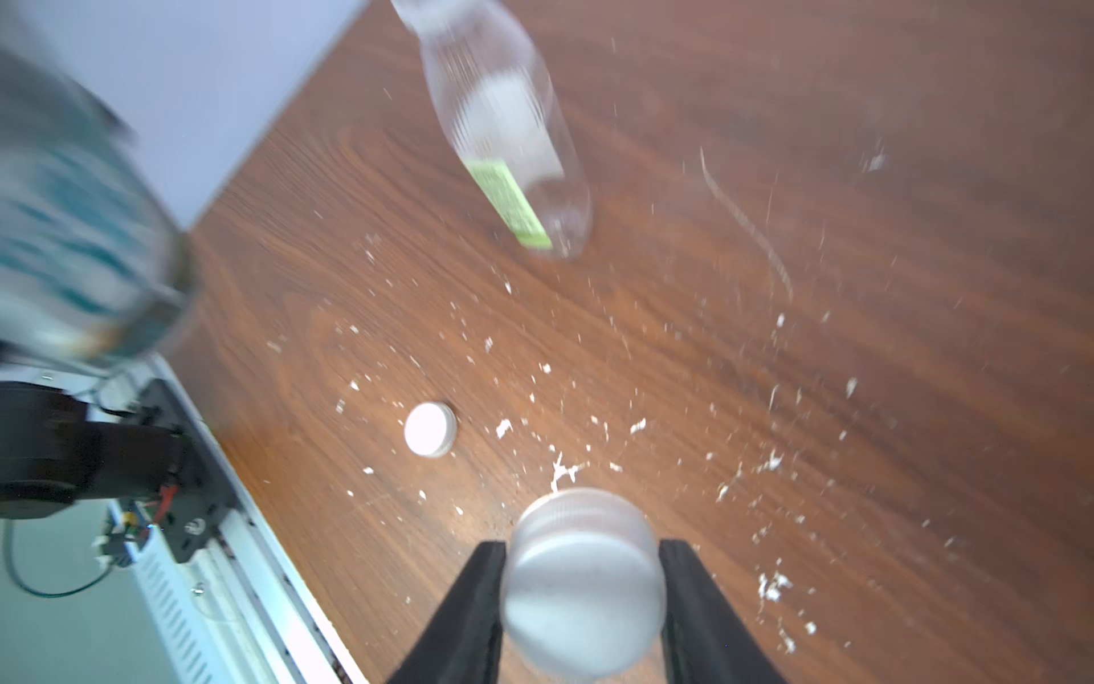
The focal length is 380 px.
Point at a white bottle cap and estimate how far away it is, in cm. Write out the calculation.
Position in the image: (431, 421)
Edges: (404, 430), (456, 430)
Apparent size = 456 − 404 = 52 px
Actual size ≈ 4.4 cm
Depth = focal length × actual size / apparent size = 380 × 4.4 / 52 = 32.2 cm
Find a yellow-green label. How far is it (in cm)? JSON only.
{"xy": [492, 174], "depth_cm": 23.5}
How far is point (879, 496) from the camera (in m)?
0.231
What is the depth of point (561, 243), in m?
0.315
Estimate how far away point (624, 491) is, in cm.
27.1
